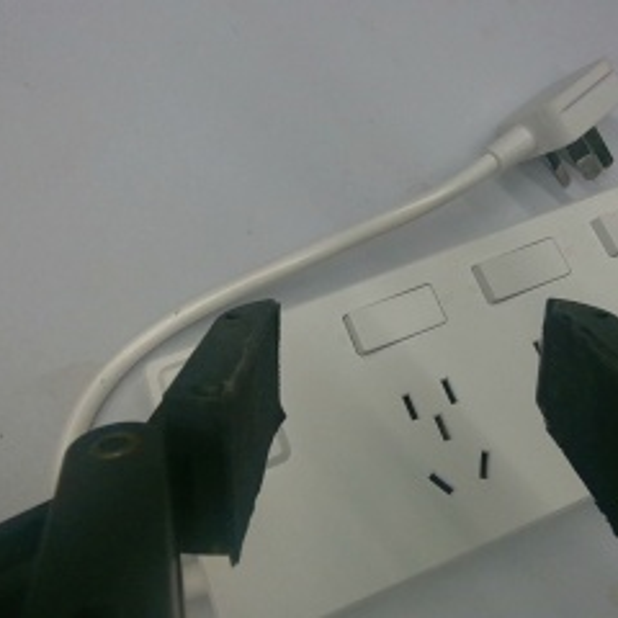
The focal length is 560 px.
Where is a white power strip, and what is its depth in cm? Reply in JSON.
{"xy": [418, 467], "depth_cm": 16.1}
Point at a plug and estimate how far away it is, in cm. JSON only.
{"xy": [552, 135], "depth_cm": 19.0}
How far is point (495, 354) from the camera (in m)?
0.171
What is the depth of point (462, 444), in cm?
16.3
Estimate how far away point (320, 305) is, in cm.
17.4
